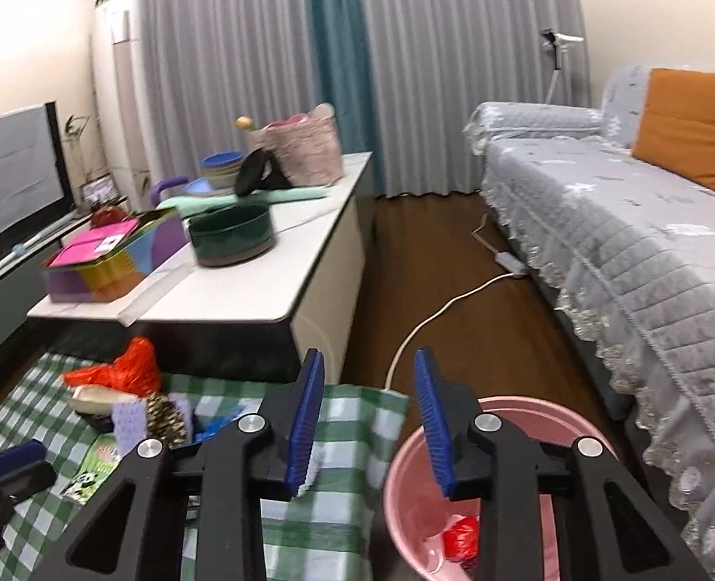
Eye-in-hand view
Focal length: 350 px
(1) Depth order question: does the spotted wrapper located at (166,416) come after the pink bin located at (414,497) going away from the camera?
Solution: No
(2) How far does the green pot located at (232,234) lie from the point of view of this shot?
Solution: 474 millimetres
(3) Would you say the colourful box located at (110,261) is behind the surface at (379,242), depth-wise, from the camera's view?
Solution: No
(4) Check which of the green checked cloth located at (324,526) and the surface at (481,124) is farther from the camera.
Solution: The surface at (481,124)
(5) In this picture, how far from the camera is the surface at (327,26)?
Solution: 1568 millimetres
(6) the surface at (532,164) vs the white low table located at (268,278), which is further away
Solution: The surface at (532,164)
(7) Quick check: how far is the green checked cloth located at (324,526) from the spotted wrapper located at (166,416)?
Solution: 189 millimetres
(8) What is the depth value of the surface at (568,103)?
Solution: 1557 millimetres
